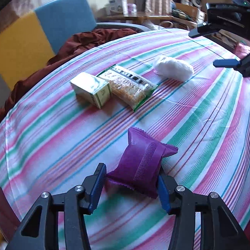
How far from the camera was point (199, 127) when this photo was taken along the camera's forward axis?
13.6 centimetres

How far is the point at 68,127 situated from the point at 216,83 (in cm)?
28.7

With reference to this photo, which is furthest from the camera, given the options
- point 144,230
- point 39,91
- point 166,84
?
point 39,91

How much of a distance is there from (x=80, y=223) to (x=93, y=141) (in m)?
0.105

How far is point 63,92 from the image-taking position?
198 millimetres

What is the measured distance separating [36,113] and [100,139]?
154 mm

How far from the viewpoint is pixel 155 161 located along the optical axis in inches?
3.70

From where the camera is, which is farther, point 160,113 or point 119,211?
point 160,113

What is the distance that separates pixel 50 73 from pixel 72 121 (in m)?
0.214

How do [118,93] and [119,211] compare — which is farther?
[118,93]

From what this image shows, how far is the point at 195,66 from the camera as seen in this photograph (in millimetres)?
213

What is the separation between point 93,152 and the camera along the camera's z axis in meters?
0.133

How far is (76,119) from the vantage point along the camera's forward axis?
161mm

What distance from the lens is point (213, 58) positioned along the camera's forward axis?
24.4 centimetres

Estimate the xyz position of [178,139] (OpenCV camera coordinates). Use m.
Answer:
(0.065, 0.017, 0.131)

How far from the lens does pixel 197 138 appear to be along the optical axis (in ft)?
0.422

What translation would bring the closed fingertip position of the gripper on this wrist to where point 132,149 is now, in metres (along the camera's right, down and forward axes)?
(0.003, -0.023, -0.024)

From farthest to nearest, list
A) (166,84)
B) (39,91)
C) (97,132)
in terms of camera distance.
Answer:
(39,91), (166,84), (97,132)

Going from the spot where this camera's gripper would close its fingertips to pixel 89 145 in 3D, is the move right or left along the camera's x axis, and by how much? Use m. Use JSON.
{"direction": "left", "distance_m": 0.047}

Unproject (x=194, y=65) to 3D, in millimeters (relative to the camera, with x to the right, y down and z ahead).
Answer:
(159, -141, 214)

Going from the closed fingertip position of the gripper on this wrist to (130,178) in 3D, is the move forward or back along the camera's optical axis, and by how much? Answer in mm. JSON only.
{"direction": "back", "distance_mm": 33}

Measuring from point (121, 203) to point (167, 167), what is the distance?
0.206 ft

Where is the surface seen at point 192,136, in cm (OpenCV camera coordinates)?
(8.5, 1.4, 13.0)

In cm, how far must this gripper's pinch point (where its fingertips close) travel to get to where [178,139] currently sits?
6.6

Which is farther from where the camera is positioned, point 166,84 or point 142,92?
point 166,84

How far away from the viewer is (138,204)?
3.89 inches

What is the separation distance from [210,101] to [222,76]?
0.128 metres
